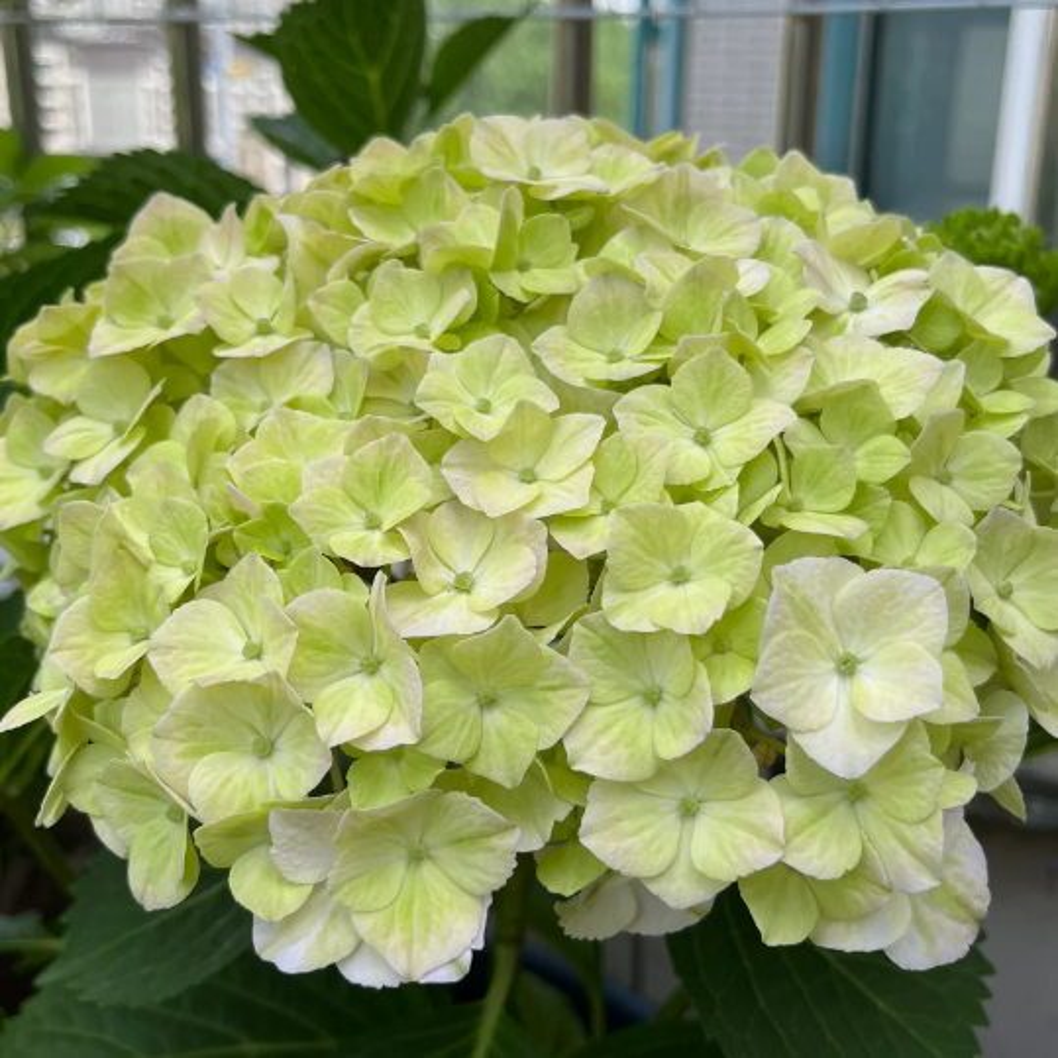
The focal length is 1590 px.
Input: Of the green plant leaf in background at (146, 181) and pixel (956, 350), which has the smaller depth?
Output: pixel (956, 350)
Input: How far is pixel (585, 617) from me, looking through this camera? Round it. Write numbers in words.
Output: thirty centimetres
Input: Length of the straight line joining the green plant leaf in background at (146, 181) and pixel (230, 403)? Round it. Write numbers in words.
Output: thirteen centimetres
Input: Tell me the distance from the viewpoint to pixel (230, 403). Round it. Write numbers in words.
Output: thirty-three centimetres
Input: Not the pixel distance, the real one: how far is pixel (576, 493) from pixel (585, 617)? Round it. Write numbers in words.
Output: two centimetres
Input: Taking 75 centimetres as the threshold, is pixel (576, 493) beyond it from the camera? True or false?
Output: false
